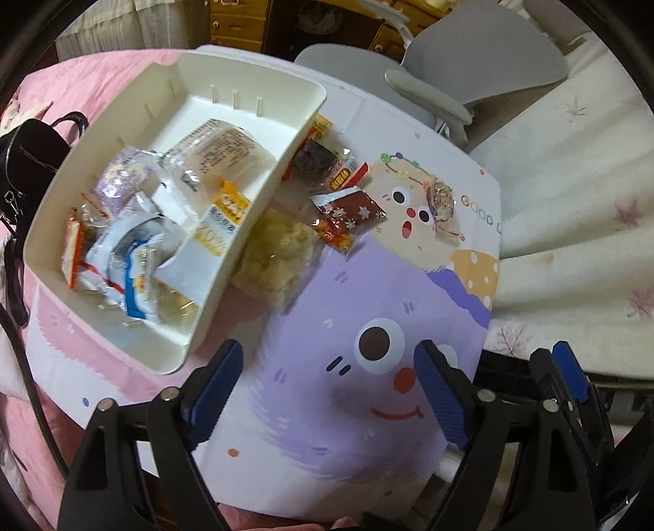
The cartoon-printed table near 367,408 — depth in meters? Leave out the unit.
0.268
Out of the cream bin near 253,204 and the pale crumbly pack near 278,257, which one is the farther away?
pale crumbly pack
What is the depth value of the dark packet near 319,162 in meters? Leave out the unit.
0.261
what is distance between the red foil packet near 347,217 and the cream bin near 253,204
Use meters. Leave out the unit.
0.119
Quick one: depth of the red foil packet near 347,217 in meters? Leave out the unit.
0.268
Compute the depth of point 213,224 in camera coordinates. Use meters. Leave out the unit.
0.202
